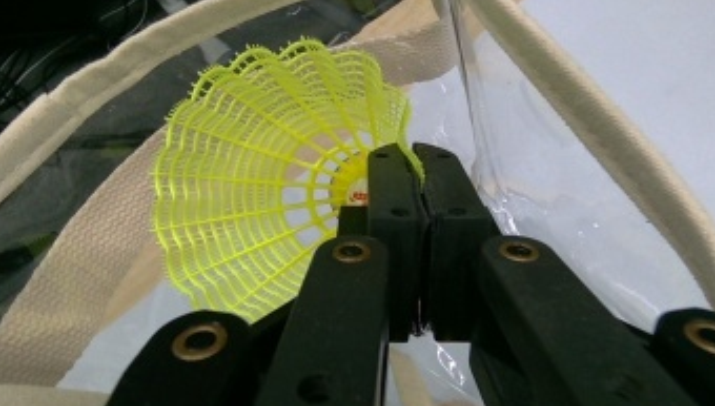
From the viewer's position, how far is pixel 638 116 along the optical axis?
291 mm

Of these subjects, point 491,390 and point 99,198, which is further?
point 99,198

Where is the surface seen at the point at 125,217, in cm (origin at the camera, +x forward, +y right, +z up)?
(16.0, -7.9, -0.5)

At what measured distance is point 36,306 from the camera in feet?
0.45

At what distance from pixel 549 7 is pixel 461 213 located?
1.090ft

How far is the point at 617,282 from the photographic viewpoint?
9.84 inches

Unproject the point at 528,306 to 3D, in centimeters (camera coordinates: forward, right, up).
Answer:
(6.2, 2.4, -1.4)

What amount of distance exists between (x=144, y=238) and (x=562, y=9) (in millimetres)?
339

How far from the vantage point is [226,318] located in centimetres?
6.6

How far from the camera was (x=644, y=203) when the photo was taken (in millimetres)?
77

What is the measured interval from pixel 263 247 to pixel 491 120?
20.5 cm

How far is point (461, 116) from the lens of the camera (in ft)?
1.04

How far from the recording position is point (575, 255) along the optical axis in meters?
0.26

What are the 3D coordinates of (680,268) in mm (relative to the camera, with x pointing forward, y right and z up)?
(246, 180, -36)

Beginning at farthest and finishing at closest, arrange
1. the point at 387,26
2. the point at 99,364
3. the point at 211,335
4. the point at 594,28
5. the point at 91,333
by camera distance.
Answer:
the point at 387,26, the point at 594,28, the point at 99,364, the point at 91,333, the point at 211,335

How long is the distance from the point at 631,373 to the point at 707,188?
27.8 cm

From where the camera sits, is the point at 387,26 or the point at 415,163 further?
the point at 387,26

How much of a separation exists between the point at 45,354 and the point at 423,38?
0.481 ft

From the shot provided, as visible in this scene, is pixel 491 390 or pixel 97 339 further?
pixel 97 339

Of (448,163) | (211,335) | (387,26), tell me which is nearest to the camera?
(211,335)

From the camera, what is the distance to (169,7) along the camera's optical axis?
4.729ft

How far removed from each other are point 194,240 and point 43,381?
5.7cm

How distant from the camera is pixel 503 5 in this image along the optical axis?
0.09 meters
